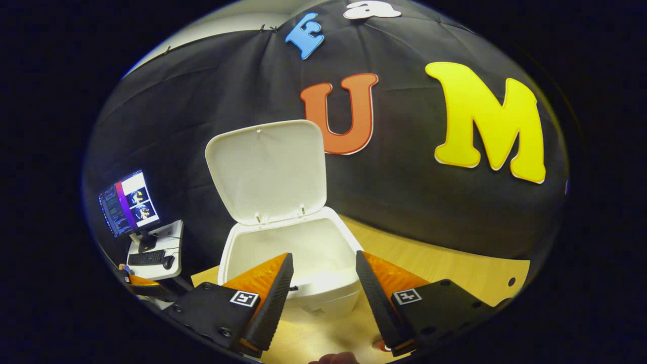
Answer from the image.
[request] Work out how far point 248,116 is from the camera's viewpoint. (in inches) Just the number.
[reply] 23.3
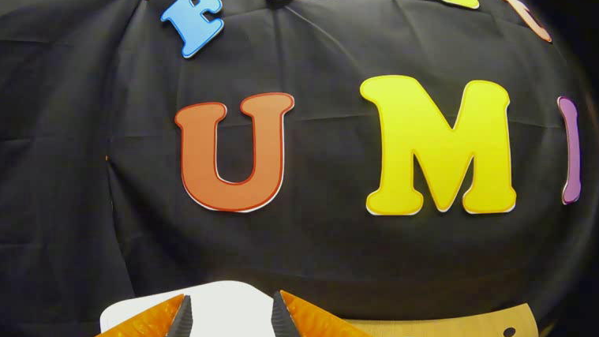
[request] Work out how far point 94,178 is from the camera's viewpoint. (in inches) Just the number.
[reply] 21.5
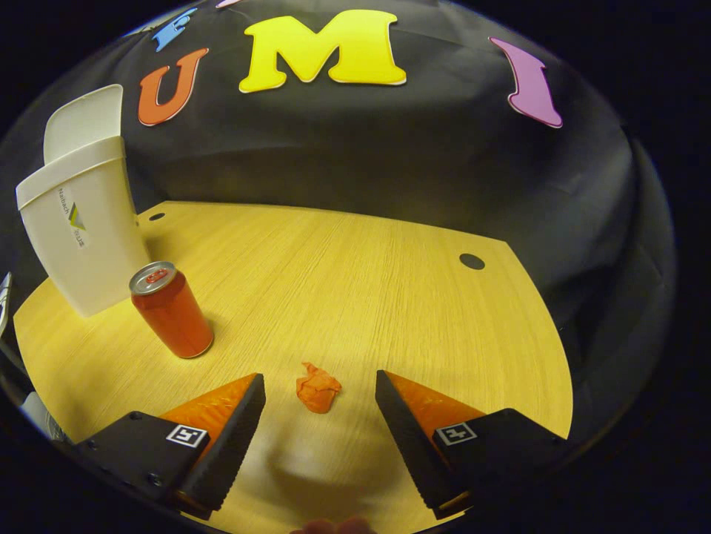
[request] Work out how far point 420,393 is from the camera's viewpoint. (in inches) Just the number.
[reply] 4.4
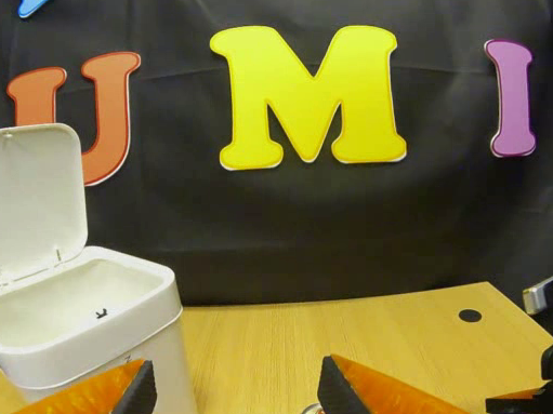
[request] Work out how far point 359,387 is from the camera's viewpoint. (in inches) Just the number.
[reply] 4.3
